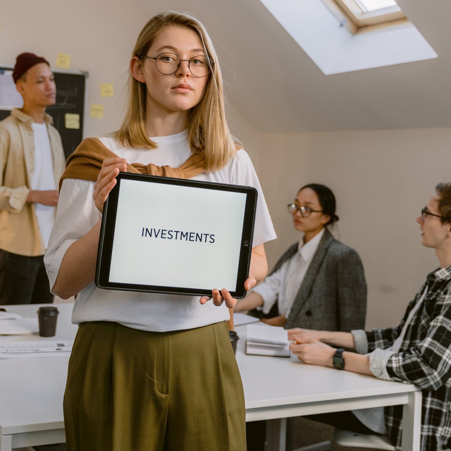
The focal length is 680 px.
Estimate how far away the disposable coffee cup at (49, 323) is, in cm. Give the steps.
Endpoints: (48, 305), (48, 337)
True span ~ 11.3 cm
Span in pixels = 337 - 305 = 32 px
Depth = focal length * true span / span in pixels = 680 * 11.3 / 32 = 240.1 cm
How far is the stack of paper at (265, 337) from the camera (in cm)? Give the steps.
Endpoints: (245, 339), (288, 339)
True span ~ 14.5 cm
Span in pixels = 288 - 245 = 43 px
Depth = focal length * true span / span in pixels = 680 * 14.5 / 43 = 229.3 cm
